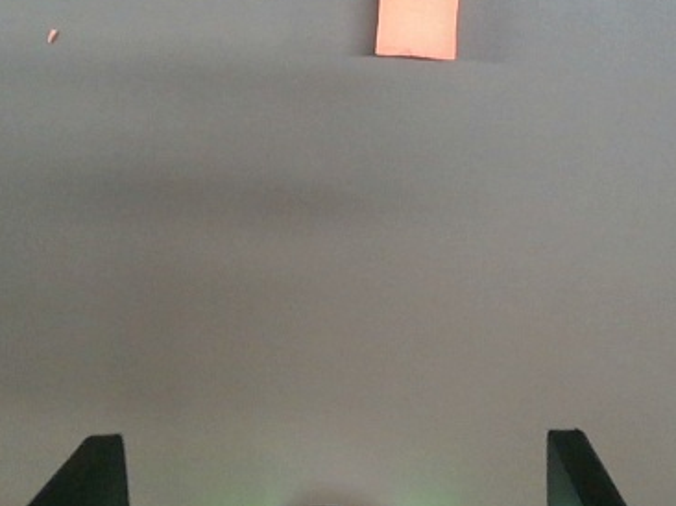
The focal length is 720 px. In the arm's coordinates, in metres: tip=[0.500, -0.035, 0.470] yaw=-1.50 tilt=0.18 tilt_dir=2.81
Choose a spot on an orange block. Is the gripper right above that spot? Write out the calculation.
Orange block: pixel (418, 17)
Spot straight below the gripper: (404, 99)
Error right in the picture ~ 0.012 m
Error up in the picture ~ 0.073 m
Picture right, in the arm's axes = (cos(yaw), sin(yaw)) = (cos(-1.50), sin(-1.50)) = (0.071, -0.997)
Picture up, in the arm's axes = (-sin(yaw), cos(yaw)) = (0.997, 0.071)
Move = error right * picture right + error up * picture up = 0.012 * (0.071, -0.997) + 0.073 * (0.997, 0.071) = (0.074, -0.007) m
Goal = tip + move = (0.500, -0.035) + (0.074, -0.007) = (0.574, -0.042) m
Length of the move = sqrt(0.074**2 + (-0.007)**2) = 0.074 m
Lined up (within 0.02 m)? 0.074 >= 0.02, so no
